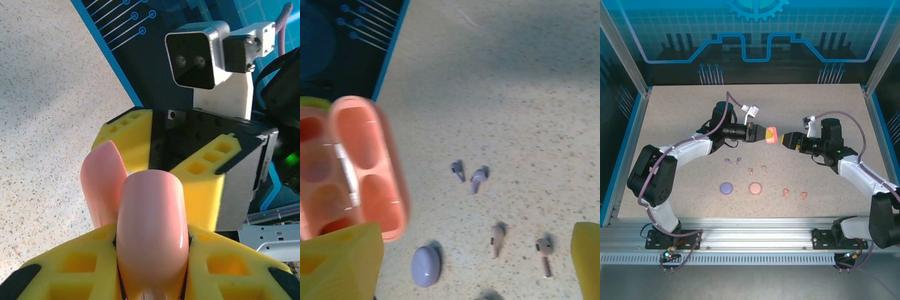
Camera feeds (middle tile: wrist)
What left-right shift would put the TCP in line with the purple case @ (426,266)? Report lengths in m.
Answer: About 0.060m to the left.
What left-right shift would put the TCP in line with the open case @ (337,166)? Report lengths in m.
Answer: About 0.057m to the left.
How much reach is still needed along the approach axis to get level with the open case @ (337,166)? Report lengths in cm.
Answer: Something like 2.7cm.
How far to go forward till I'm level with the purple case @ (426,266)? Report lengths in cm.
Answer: Around 16.7cm forward.
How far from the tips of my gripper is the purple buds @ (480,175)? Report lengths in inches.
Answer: 9.3in from the fingertips.
